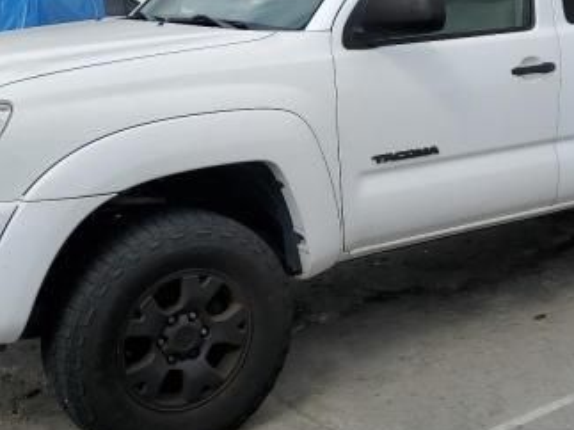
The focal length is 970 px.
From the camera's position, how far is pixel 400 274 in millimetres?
5367

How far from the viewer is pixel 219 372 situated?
3.37 m

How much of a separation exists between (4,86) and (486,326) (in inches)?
102

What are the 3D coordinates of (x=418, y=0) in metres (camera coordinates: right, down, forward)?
(0.47, -0.76, 3.38)

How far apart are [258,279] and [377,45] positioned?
0.98 metres

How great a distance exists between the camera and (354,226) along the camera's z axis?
360 centimetres

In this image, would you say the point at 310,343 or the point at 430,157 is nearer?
the point at 430,157

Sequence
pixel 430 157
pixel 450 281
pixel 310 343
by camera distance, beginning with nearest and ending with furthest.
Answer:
pixel 430 157
pixel 310 343
pixel 450 281

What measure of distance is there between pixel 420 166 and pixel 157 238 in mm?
1143

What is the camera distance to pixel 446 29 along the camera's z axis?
12.7 feet

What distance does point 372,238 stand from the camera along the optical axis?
369 centimetres

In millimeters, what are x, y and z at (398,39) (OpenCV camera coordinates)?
(424, -663, 3621)

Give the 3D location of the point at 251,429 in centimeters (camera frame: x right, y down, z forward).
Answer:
(-13, 78, 359)

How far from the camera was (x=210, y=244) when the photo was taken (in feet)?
10.6

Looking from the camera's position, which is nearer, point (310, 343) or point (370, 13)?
point (370, 13)

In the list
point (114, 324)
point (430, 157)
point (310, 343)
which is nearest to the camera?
point (114, 324)

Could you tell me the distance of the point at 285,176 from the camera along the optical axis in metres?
3.37

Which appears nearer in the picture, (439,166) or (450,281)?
(439,166)

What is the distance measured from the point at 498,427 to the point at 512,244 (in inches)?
97.0

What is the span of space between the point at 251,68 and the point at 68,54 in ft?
2.02

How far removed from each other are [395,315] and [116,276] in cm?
202

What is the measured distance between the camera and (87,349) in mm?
3043

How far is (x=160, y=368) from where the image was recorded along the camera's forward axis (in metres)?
3.22
